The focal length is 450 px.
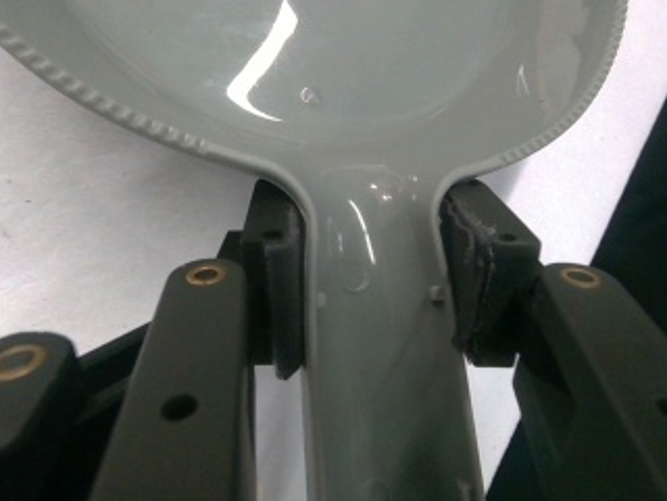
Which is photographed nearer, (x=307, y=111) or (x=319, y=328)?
(x=319, y=328)

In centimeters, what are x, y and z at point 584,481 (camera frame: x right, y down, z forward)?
(3.4, 3.1, 6.0)

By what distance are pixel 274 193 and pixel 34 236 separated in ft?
0.230

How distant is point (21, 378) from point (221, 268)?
34 millimetres

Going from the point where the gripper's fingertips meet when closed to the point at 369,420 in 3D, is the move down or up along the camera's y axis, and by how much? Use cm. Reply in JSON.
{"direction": "down", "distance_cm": 3.6}

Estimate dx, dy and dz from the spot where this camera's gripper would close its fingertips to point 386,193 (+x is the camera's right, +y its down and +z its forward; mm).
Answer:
(6, -8, -7)

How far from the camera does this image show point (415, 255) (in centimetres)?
9.6

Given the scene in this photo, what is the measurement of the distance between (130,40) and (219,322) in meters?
0.077

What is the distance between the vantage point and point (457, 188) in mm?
103

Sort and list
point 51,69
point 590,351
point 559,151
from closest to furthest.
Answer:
point 590,351 < point 51,69 < point 559,151

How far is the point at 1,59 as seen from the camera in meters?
0.126

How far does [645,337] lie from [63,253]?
13.1 cm

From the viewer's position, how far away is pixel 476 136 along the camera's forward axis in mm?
119

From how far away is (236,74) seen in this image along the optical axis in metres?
0.116

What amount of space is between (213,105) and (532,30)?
10.0 centimetres

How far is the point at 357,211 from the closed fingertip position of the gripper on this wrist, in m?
0.010

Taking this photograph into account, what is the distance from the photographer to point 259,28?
0.396ft

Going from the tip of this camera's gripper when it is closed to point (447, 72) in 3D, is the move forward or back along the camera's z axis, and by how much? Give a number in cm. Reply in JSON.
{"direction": "forward", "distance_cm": 2.8}

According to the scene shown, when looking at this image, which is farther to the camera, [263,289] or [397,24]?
[397,24]

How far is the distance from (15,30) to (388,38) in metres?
0.093

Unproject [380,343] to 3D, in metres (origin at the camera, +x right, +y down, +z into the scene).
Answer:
(0.009, 0.018, 0.089)

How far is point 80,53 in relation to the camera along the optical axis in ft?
0.307

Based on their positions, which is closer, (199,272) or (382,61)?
(199,272)

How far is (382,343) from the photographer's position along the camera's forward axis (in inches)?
3.51

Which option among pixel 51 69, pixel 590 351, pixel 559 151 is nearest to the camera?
pixel 590 351

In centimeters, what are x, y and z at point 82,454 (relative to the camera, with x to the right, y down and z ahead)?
(-3.4, 2.8, 6.1)

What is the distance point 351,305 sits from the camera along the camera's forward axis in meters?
0.091
